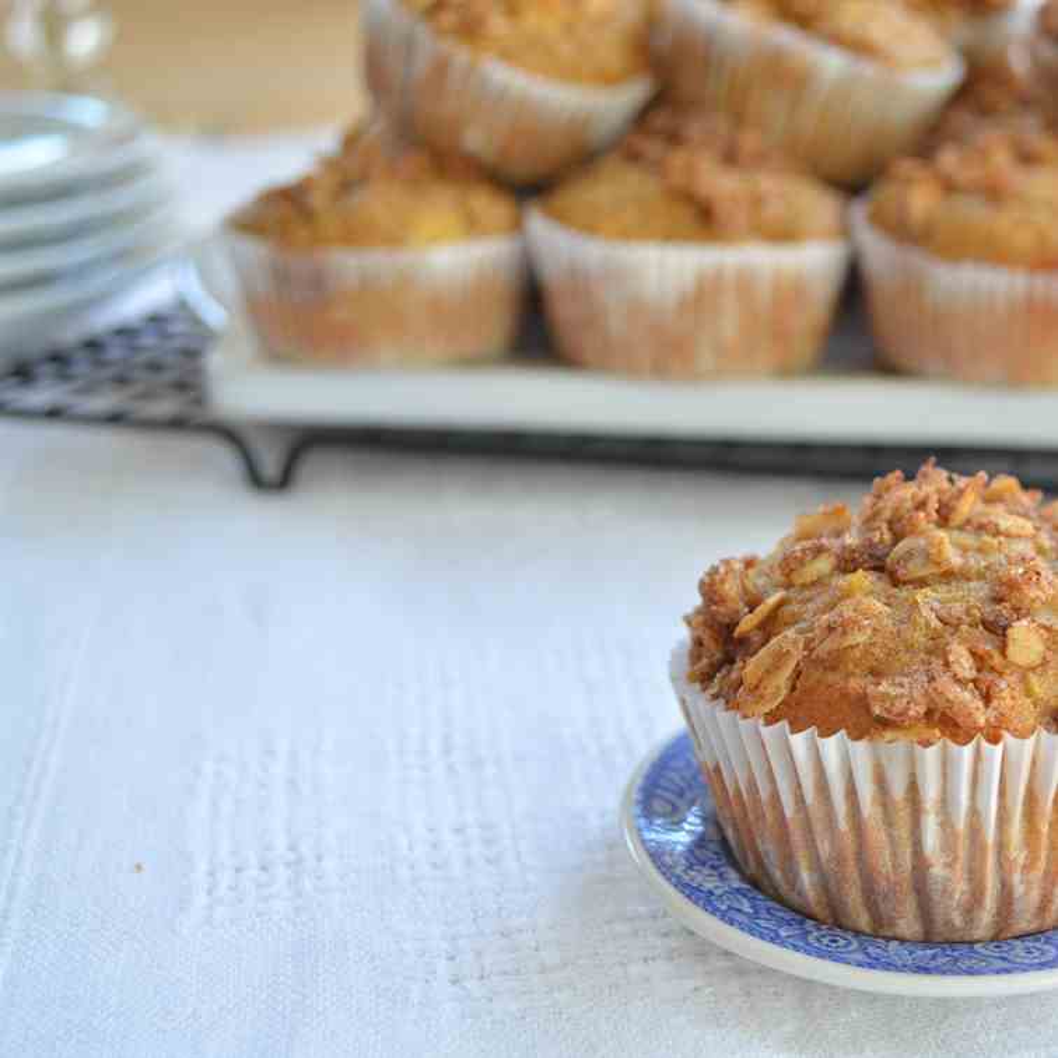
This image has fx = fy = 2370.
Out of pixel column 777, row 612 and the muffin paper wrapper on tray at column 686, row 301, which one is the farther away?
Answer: muffin paper wrapper on tray at column 686, row 301
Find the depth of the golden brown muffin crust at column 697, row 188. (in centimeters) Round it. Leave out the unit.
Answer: 51
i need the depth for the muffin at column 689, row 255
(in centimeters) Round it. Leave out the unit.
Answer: 52
